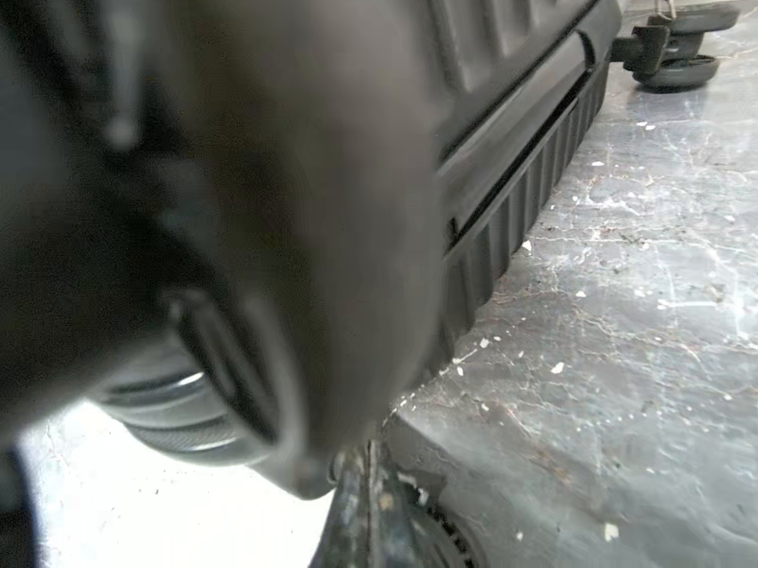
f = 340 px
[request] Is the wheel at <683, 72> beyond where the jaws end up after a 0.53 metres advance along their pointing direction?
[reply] No.
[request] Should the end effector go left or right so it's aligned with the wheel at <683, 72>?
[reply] right
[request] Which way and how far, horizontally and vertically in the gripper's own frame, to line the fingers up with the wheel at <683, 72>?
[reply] 0.229 metres to the right / 0.091 metres up.
